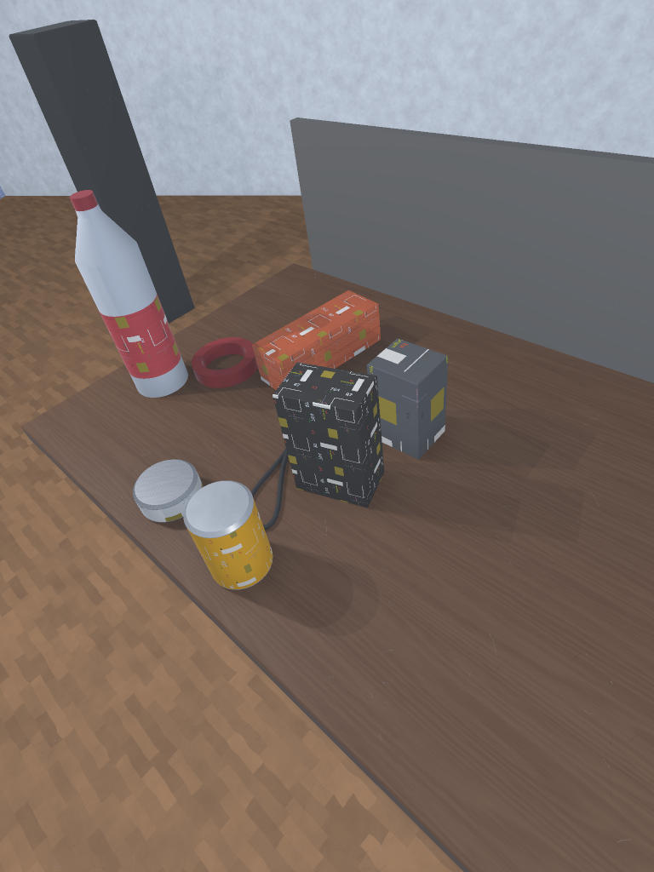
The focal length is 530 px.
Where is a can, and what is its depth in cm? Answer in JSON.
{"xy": [229, 534], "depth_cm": 52.2}
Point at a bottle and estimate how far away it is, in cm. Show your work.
Position in the image: (127, 300)
Endpoints: (78, 191), (171, 393)
Size in pixels = sqrt((171 - 78)**2 + (393 - 191)**2) = 222 px
Actual size ~ 31.5 cm
Depth = focal length * actual size / size in pixels = 530 * 31.5 / 222 = 75.2 cm
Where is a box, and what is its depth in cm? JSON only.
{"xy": [410, 396], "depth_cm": 63.1}
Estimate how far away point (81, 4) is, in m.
2.809
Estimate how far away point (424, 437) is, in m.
0.685
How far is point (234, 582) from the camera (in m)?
0.580
